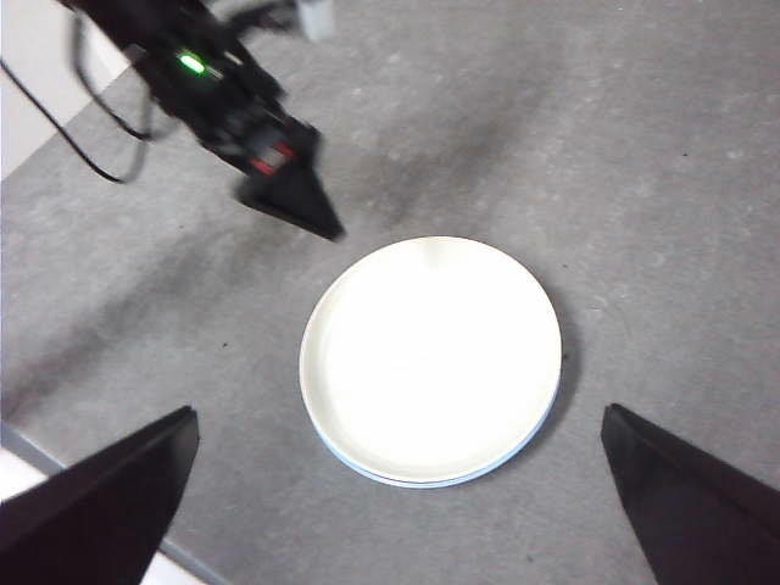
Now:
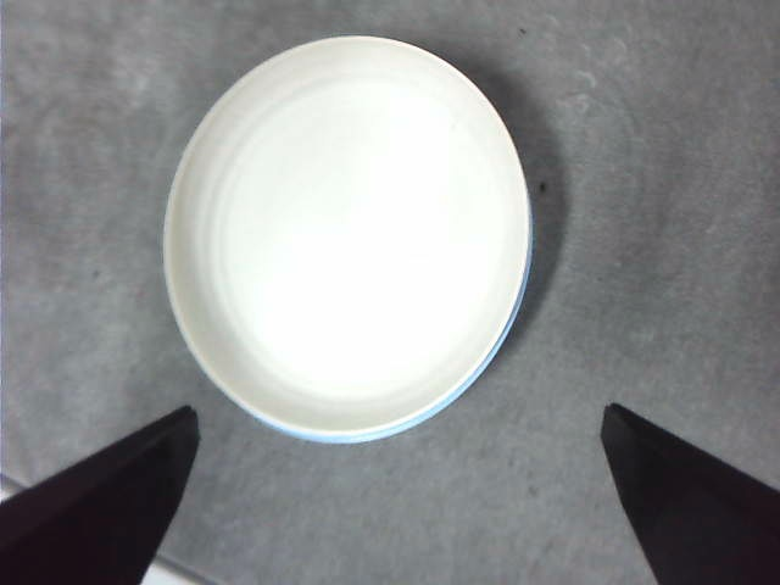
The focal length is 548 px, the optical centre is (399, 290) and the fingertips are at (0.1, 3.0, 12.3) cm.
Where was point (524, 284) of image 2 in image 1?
[550, 405]
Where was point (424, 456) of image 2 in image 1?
[452, 521]
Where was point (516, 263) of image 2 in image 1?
[547, 383]
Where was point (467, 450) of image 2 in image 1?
[485, 521]
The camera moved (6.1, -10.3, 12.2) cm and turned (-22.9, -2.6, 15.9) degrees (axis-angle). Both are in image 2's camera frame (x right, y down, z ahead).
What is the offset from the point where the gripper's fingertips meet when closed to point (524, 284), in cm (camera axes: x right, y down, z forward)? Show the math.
In image 1: (550, 405)
Lens distortion: small
With the camera's turn undone = (550, 405) rotated by (22.9, 2.6, -15.9) degrees = (575, 135)
Parallax in y = 135 − 284 = -149 px
Pixels from centre = 135 − 290 = -155 px
Depth = (focal length × move down − pixels from centre × move ahead) / parallax = (548 × (-10.3) − (-155) × 12.2) / (-149) = (-5644.4 − (-1891)) / (-149) = -3753.4 / (-149) = 25.2 cm
Right of the camera = (x − centre x) × depth / focal length = (524 − 399) × 25.2 / 548 = 5.7 cm
Down from the camera = (y − centre y) × depth / focal length = (284 − 290) × 25.2 / 548 = -0.3 cm
Offset = (right, down, depth) − fingertips = (5.7, -0.3, 25.2) − (0.1, 3.0, 12.3) = (5.6, -3.3, 12.9) cm
Would the fingertips close on that exact spot? no
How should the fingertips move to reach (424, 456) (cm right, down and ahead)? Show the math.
In image 1: (452, 521)
Lens distortion: small
With the camera's turn undone = (452, 521) rotated by (22.9, 2.6, -15.9) degrees = (501, 268)
Parallax in y = 268 − 456 = -188 px
Pixels from centre = 268 − 290 = -22 px
Depth = (focal length × move down − pixels from centre × move ahead) / parallax = (548 × (-10.3) − (-22) × 12.2) / (-188) = (-5644.4 − (-268.4)) / (-188) = -5376 / (-188) = 28.6 cm
Right of the camera = (x − centre x) × depth / focal length = (424 − 399) × 28.6 / 548 = 1.3 cm
Down from the camera = (y − centre y) × depth / focal length = (456 − 290) × 28.6 / 548 = 8.7 cm
Offset = (right, down, depth) − fingertips = (1.3, 8.7, 28.6) − (0.1, 3.0, 12.3) = (1.2, 5.7, 16.3) cm
Would the fingertips close on that exact spot? no
